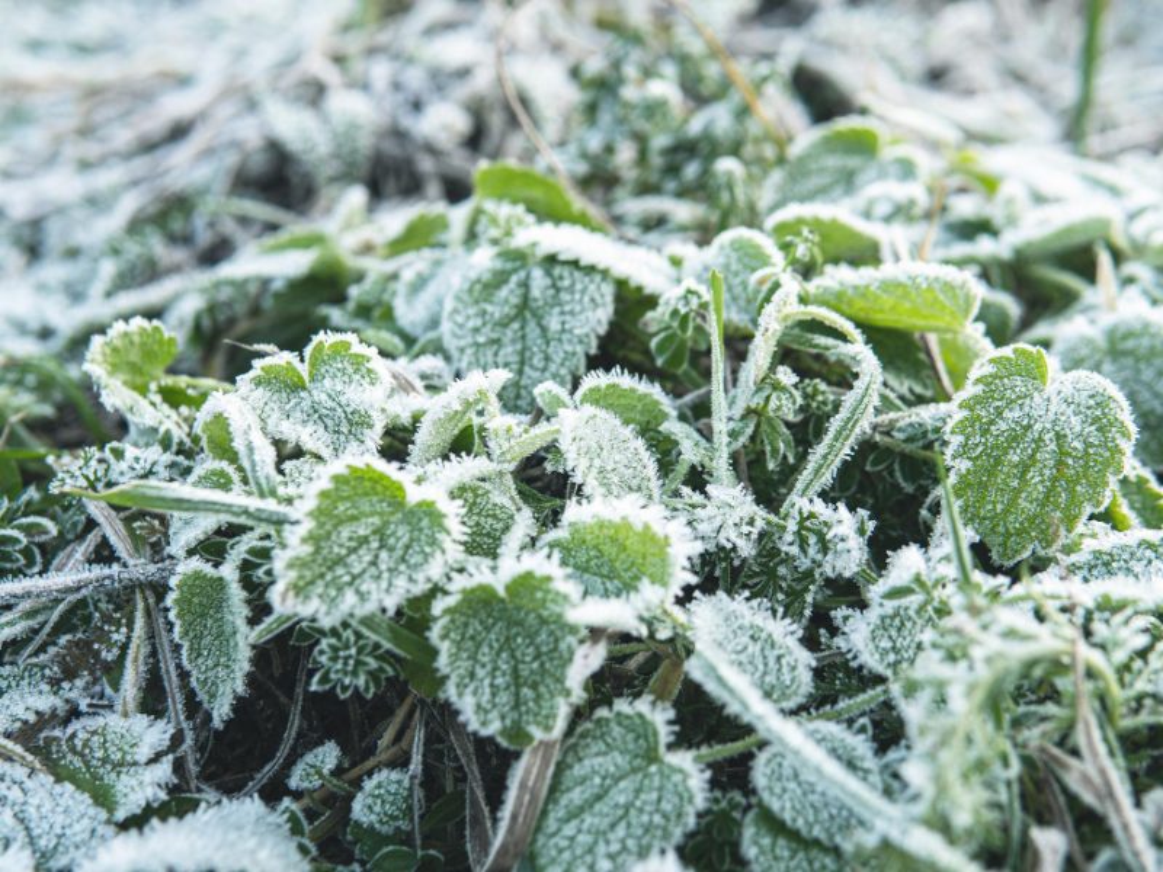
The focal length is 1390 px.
the point at 117,602 camera distance: 256 mm
the nettle leaf seen at 1032,449 camera distance: 246 mm
the rosette of small leaves seen at 348,663 camera distance: 227 mm
the point at 755,413 camera distance: 259 mm
the point at 9,720 camera distance: 241 mm
the point at 931,429 camera distance: 262 mm
